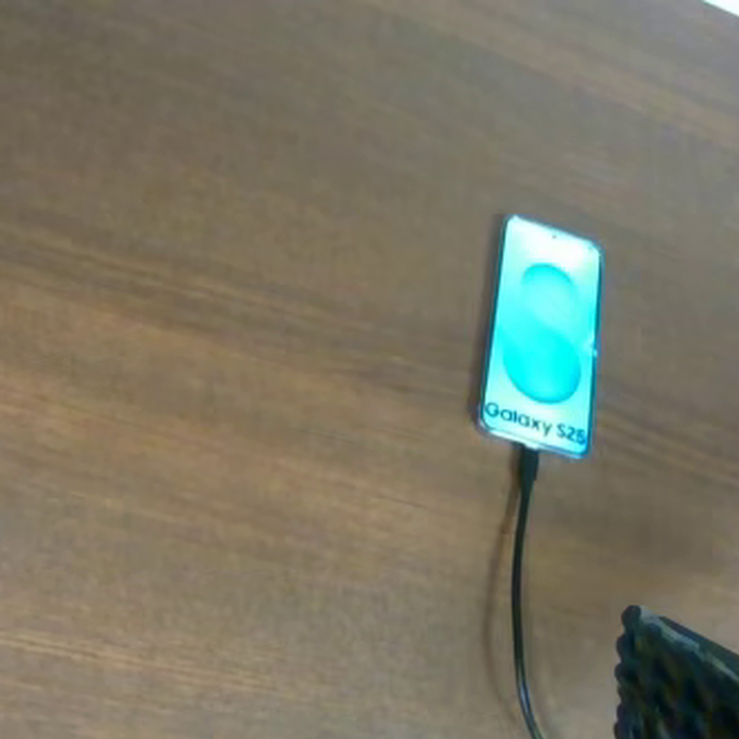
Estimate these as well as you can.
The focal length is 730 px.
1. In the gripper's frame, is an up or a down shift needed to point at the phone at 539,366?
down
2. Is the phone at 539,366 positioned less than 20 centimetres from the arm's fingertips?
no
